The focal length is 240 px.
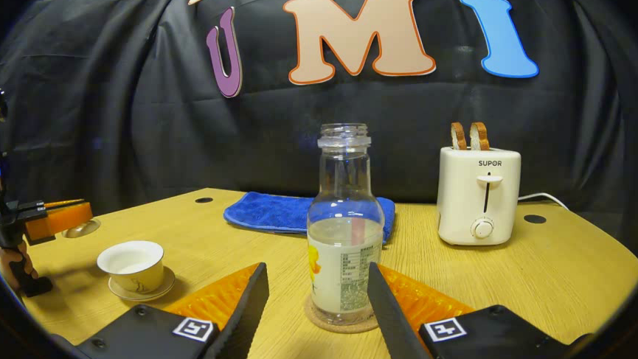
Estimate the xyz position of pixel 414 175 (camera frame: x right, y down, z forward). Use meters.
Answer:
(0.225, -0.010, 0.526)

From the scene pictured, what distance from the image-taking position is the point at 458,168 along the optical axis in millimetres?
292

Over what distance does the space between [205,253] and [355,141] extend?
1.039 feet

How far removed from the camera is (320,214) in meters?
0.165

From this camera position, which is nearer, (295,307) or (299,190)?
(295,307)

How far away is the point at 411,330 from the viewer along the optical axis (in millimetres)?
71

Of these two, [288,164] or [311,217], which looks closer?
[311,217]

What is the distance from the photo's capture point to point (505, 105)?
385 millimetres

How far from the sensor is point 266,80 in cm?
60.3

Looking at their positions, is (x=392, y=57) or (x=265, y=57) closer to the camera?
(x=392, y=57)

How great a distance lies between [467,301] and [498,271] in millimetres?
82

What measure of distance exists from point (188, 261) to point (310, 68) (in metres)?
0.552

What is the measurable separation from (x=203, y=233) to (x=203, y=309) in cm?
37.3

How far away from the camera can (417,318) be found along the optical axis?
82 mm

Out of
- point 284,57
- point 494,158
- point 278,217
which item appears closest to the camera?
point 494,158

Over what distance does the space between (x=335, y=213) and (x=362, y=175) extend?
36 millimetres

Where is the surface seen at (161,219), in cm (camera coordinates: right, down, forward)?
(-38.9, 11.7, 48.1)

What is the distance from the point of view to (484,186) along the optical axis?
26.8 cm

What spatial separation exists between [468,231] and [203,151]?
0.820m

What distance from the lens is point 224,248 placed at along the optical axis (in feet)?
1.151

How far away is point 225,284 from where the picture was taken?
0.366ft

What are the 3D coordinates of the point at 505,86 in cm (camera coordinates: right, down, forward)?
(42.7, -23.3, 37.1)

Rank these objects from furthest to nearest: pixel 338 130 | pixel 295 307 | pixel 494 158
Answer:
pixel 494 158
pixel 295 307
pixel 338 130
